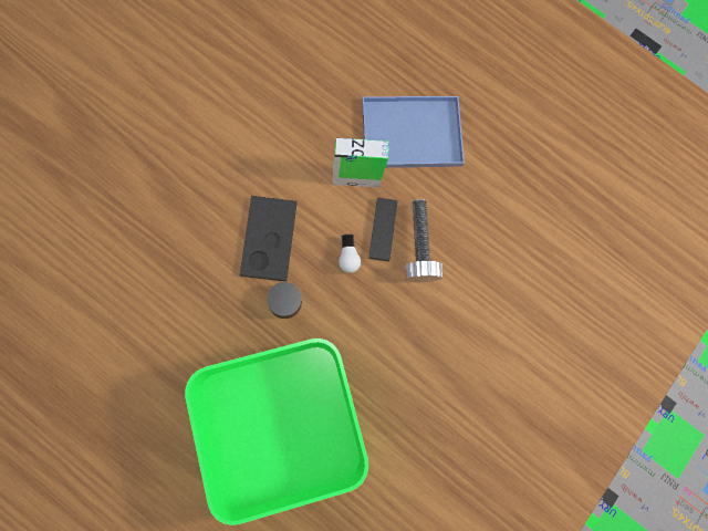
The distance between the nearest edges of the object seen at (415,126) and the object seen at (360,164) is 0.5 centimeters.
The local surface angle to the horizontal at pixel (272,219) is 0°.
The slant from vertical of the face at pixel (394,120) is 90°.
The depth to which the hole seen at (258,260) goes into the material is 0.7 centimeters.
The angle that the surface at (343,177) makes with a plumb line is 0°.
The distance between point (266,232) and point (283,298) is 9.4 centimeters.
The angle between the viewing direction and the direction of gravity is 13°.
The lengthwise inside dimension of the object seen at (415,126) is 13.0 centimeters.
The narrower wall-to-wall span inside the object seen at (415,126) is 9.5 centimeters.
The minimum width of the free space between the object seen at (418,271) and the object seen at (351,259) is 5.6 centimeters.
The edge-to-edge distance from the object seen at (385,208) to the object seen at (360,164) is 1.7 centimeters.
